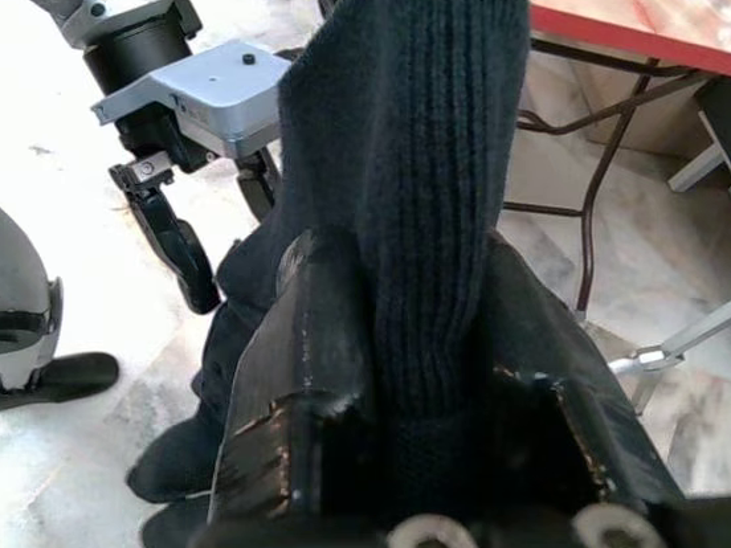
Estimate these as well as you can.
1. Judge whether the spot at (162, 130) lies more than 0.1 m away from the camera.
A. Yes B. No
A
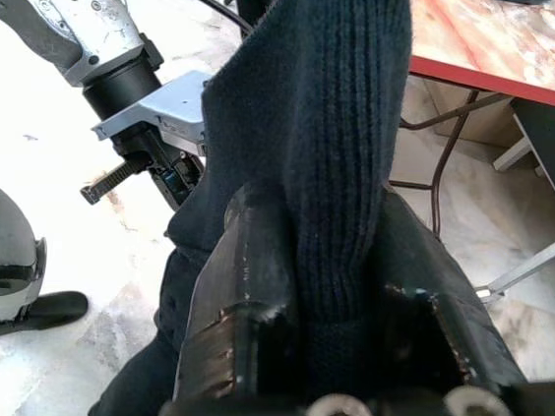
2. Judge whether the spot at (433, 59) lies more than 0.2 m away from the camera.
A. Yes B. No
A
